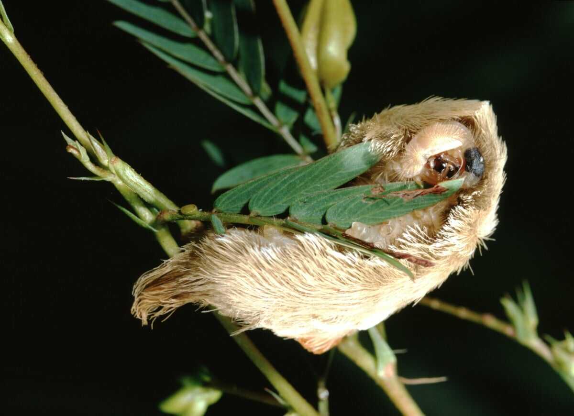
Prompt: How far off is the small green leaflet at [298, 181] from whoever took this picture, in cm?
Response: 6.3 centimetres

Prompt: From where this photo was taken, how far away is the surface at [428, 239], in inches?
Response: 2.6 inches

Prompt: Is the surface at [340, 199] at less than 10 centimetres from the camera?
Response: Yes

